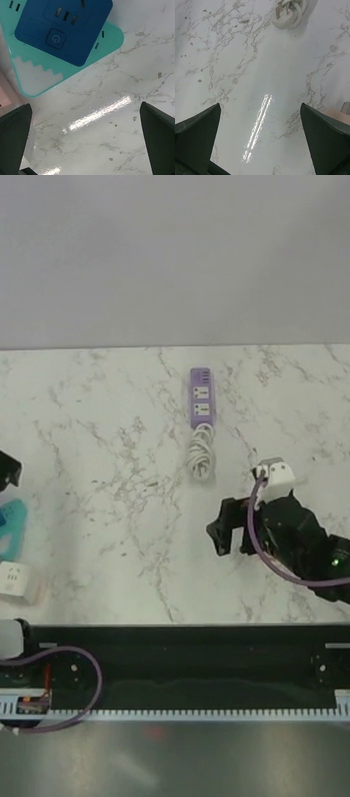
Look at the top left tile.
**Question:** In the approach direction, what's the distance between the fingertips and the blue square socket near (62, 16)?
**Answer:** 5 cm

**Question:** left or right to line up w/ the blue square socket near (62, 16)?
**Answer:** Left

